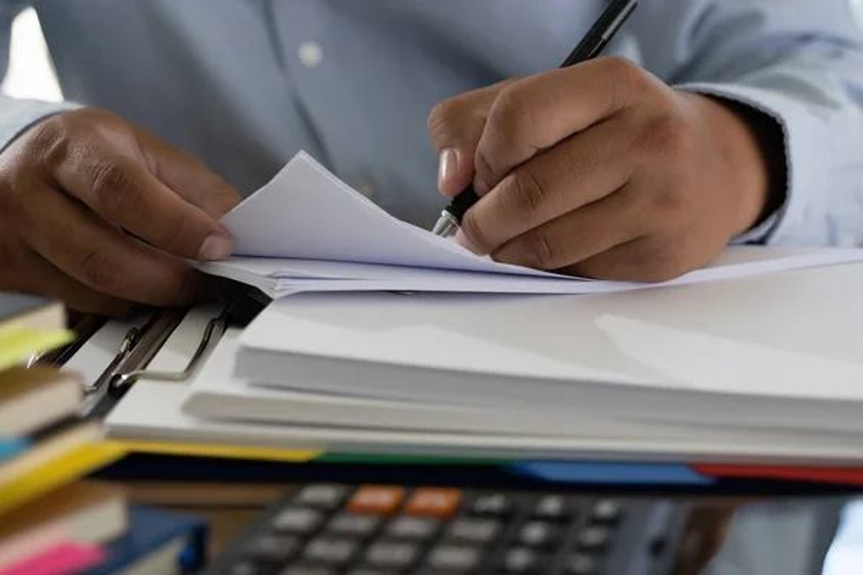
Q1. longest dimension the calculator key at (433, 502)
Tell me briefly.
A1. close to 1.3 cm

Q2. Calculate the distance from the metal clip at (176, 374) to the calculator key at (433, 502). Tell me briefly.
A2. That's roughly 10.8 cm.

